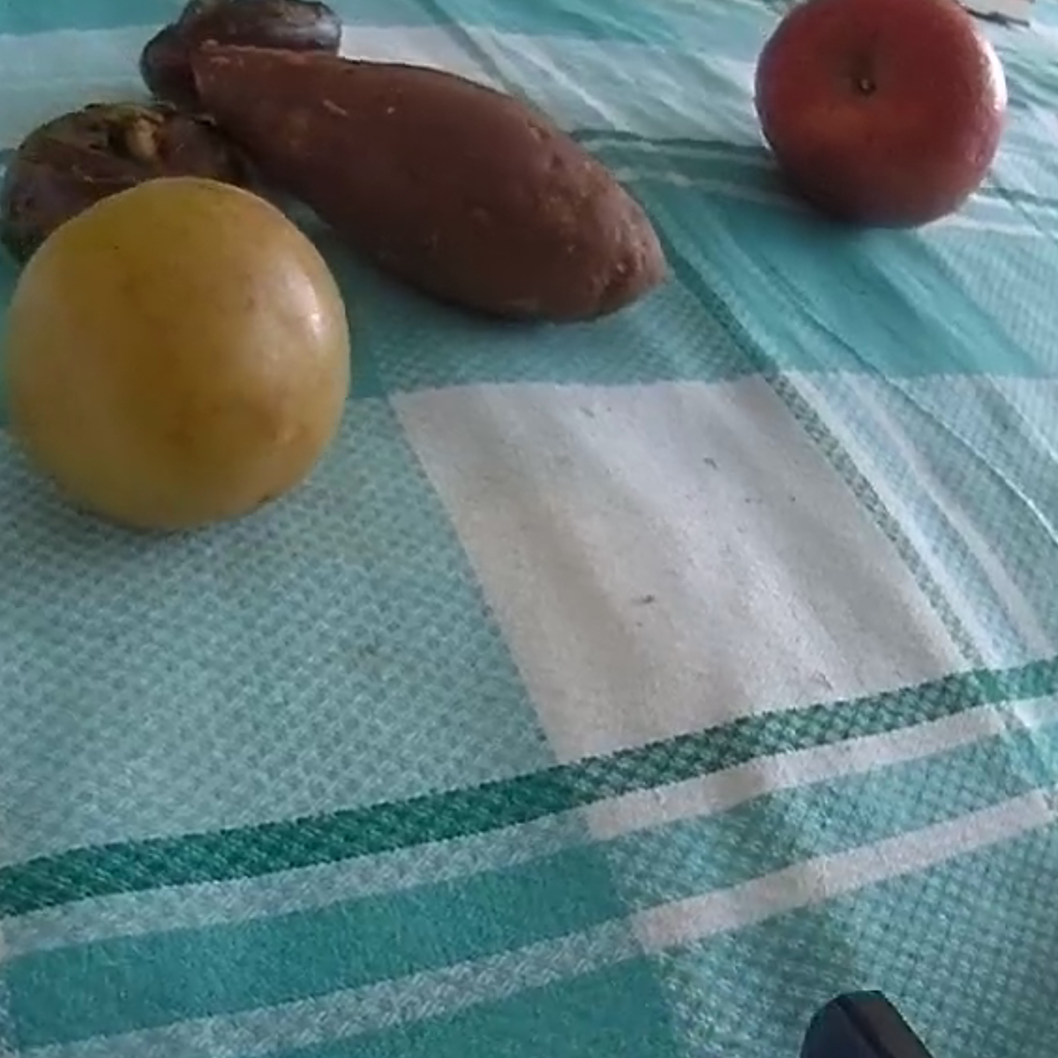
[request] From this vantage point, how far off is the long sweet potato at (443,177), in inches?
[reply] 7.5 in
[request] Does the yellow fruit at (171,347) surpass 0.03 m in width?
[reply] yes
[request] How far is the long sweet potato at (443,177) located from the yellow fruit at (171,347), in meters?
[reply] 0.080 m
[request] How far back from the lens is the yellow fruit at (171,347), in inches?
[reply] 5.4 in
